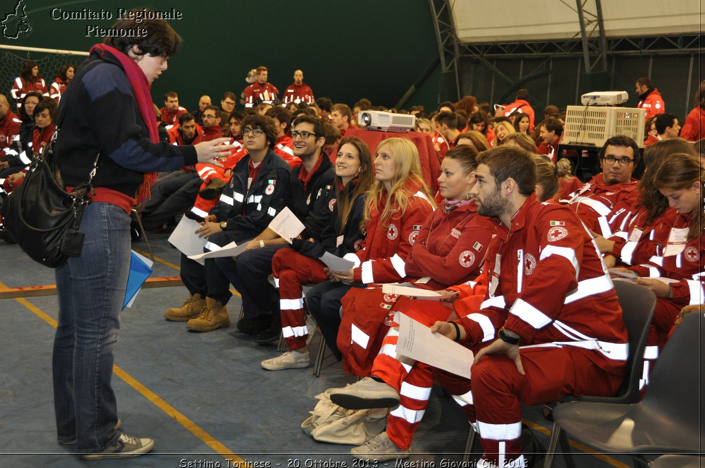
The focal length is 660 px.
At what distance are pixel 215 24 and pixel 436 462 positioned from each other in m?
14.0

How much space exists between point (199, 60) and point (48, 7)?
332 cm

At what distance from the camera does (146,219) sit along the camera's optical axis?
7.54m

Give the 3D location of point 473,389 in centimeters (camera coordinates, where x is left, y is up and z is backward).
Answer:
(-44, -57, -240)

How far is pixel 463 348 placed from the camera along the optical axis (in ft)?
8.44

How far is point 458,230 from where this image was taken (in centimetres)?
317

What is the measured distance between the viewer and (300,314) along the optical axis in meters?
4.06

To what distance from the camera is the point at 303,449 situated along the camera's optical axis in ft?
9.79

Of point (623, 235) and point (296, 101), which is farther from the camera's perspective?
point (296, 101)

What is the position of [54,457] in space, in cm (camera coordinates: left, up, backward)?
(127, -95, -281)

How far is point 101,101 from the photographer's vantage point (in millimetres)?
2532

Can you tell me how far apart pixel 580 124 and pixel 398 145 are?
94.9 inches

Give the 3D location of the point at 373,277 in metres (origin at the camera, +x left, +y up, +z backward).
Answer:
(-0.11, -0.23, -3.49)

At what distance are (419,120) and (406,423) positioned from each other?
4.76m

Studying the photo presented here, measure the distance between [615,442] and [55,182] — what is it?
224cm

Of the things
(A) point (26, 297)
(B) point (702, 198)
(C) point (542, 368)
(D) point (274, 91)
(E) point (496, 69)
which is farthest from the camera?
(E) point (496, 69)

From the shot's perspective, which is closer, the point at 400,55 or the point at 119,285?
the point at 119,285

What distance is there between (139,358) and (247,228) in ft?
3.89

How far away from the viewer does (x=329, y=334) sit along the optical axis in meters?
3.80

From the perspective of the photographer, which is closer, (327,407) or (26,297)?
(327,407)

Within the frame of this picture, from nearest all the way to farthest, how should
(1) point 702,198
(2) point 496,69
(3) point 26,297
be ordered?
(1) point 702,198 < (3) point 26,297 < (2) point 496,69

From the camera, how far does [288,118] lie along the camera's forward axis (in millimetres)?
6842

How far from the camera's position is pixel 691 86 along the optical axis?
13.1 meters
